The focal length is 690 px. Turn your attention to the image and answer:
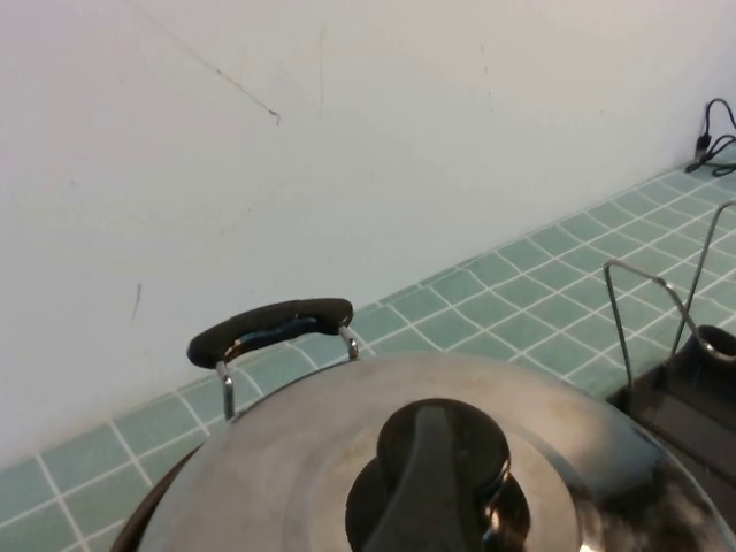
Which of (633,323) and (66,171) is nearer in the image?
(66,171)

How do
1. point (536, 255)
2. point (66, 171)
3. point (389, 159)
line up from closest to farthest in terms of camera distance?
point (66, 171), point (389, 159), point (536, 255)

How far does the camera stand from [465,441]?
100 millimetres

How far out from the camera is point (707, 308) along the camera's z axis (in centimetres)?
69.1

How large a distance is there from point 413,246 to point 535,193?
177mm

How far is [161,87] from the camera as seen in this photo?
44.7 cm

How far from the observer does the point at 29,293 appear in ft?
1.494

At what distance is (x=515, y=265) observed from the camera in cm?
77.6

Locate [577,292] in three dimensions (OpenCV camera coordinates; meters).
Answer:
(0.222, 0.008, 0.724)

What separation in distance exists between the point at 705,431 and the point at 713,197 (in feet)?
1.535

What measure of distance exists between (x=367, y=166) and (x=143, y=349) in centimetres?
23.4

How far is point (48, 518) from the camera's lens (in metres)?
0.491

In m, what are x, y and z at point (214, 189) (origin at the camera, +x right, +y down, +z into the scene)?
(-0.108, -0.070, 0.505)

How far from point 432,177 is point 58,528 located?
1.368ft

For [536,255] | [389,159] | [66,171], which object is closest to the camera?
[66,171]

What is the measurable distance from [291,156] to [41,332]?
217 mm

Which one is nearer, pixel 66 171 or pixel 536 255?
pixel 66 171

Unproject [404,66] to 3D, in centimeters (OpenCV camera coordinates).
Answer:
(3.2, -17.6, 55.8)

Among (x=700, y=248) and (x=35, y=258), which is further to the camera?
(x=700, y=248)

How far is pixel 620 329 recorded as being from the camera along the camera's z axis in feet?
2.147

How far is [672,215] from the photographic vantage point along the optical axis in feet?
2.844

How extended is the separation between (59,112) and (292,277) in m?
0.235

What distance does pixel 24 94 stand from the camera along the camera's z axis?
15.75 inches
